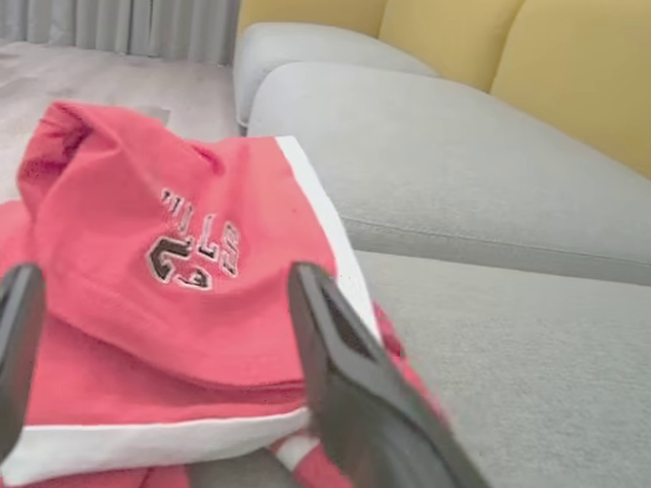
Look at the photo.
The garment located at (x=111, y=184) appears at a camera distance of 0.22 meters.
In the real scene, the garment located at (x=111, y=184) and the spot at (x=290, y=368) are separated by 0.10 meters, point to point.
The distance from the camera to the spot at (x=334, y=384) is 0.09 meters.
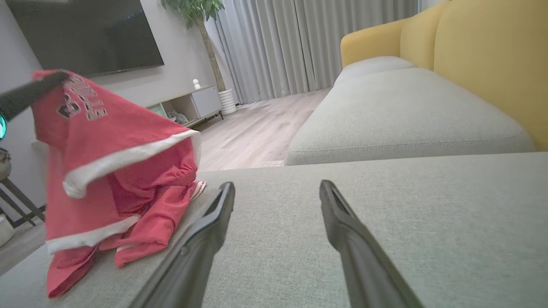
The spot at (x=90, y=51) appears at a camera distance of 1.76 meters.
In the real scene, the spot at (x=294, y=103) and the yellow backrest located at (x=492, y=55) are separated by 2.36 meters, point to point.
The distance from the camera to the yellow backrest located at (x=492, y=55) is 0.59 meters.
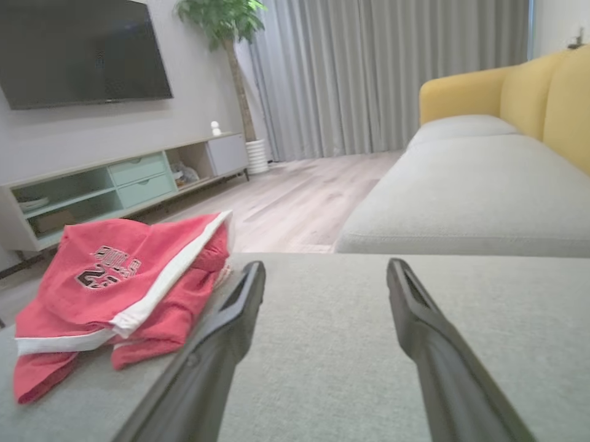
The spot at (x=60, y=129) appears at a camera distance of 2.05 meters.
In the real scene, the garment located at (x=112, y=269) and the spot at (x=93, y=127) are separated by 2.32 meters, point to point.
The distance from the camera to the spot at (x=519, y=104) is 1.56 meters.
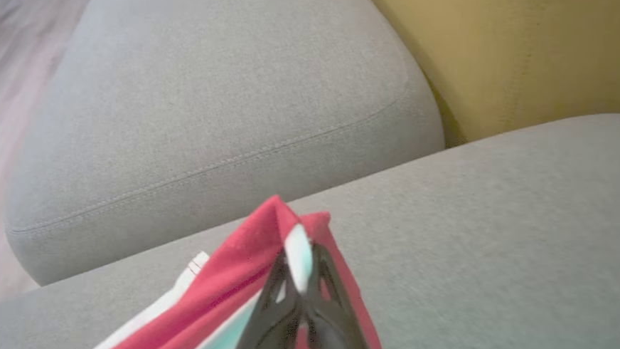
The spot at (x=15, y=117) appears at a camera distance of 1.33 meters.
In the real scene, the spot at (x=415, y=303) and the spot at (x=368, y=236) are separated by 0.06 meters, point to point.
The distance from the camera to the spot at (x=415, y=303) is 0.19 meters.
